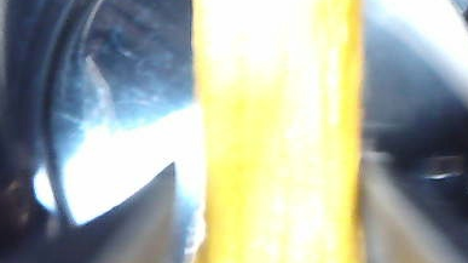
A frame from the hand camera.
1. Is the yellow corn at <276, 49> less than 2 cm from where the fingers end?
Nope
